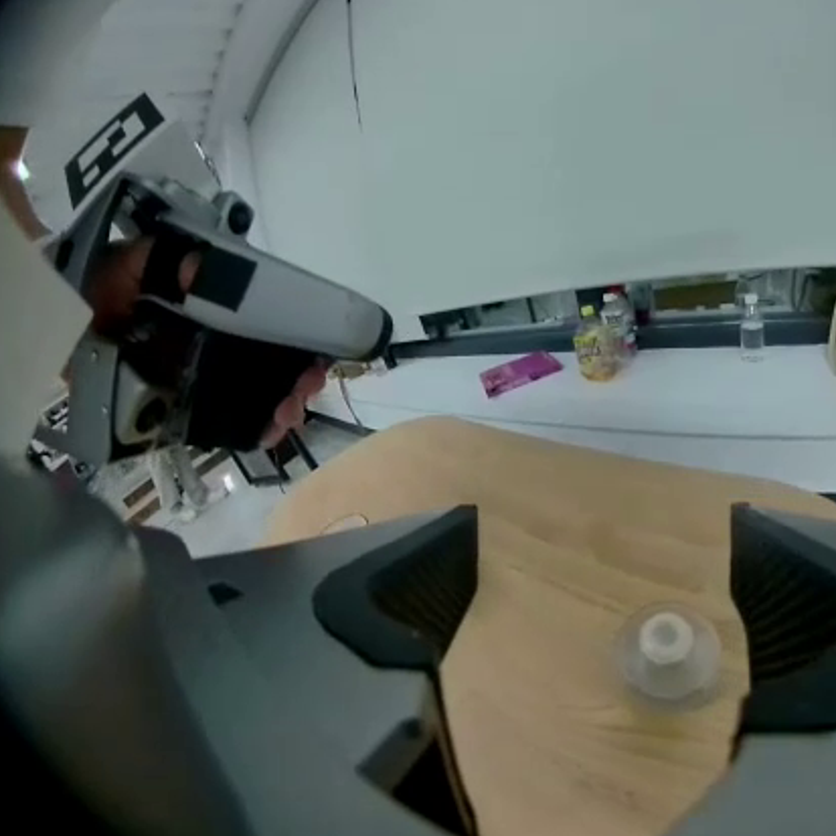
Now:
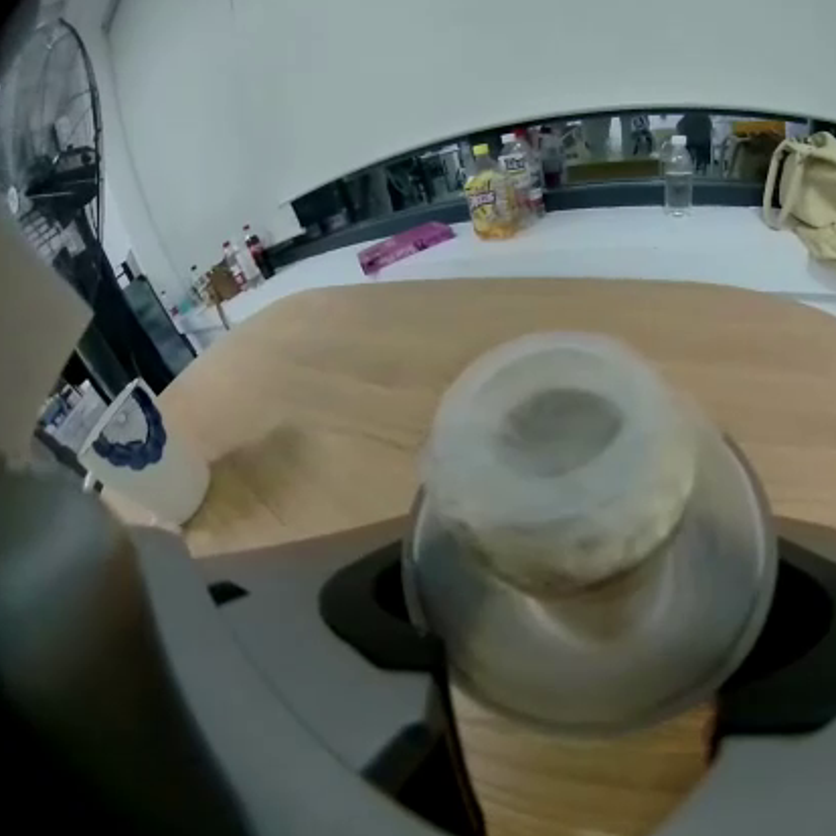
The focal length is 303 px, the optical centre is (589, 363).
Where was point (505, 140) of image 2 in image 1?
[606, 299]
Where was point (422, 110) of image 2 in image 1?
[537, 267]
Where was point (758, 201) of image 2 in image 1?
[824, 338]
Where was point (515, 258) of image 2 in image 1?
[614, 402]
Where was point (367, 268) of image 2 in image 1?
[490, 393]
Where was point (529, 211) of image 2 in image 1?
[625, 352]
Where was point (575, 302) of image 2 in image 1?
[668, 492]
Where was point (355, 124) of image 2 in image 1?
[480, 269]
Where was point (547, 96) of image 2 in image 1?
[640, 264]
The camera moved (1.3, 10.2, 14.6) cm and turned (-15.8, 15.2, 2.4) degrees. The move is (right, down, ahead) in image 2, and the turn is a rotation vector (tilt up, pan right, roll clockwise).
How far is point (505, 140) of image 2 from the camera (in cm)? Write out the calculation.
In image 1: (606, 299)
Lens distortion: too large to triangulate
Estimated depth ~ 56.8 cm
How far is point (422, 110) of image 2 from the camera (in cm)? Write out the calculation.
In image 1: (537, 267)
Lens distortion: too large to triangulate
Estimated depth ~ 52.3 cm
